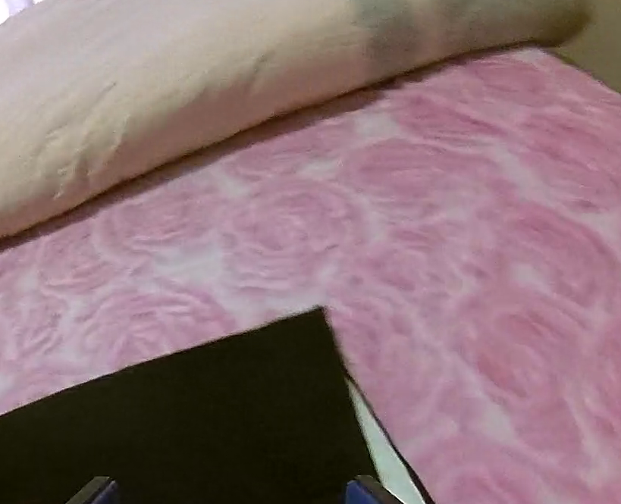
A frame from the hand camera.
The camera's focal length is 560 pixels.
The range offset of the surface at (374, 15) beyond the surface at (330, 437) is 257 mm.
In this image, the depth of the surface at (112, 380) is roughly 360 mm.
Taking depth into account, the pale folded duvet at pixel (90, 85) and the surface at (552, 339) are 484 mm apart.
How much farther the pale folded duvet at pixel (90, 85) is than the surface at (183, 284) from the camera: 102 mm.
